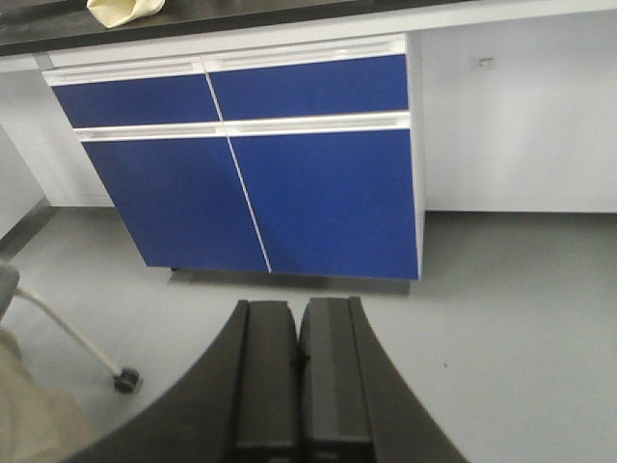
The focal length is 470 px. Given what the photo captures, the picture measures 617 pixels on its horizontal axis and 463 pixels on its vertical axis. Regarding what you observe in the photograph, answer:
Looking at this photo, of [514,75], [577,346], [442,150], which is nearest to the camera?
[577,346]

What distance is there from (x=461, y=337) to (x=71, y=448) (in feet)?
2.71

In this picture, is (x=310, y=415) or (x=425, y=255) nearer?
(x=310, y=415)

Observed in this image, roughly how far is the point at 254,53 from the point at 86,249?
3.664 ft

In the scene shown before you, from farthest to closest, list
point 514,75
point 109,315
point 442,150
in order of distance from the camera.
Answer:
point 109,315
point 442,150
point 514,75

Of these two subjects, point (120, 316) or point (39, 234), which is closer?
point (120, 316)

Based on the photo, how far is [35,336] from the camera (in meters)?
1.39

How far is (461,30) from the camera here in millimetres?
1099

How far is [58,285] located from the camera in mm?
1551

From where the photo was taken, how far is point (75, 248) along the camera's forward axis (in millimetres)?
1695

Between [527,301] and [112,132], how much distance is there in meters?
1.06

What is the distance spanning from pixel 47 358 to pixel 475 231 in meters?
1.25

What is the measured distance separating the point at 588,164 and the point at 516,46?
38.1 centimetres

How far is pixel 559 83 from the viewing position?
111.5 centimetres

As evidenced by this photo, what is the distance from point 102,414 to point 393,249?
79.8cm

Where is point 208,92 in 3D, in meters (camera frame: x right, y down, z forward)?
(-0.182, -0.239, 0.968)

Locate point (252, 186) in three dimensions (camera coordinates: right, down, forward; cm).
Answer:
(-10.7, -5.4, 110.3)

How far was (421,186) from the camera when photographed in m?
1.20

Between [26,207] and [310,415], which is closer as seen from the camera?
[310,415]

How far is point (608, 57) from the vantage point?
1.05m

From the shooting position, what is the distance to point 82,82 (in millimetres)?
1028

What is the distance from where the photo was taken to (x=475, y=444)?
0.93 metres

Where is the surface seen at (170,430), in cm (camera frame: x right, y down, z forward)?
(-1.8, 3.1, 6.8)
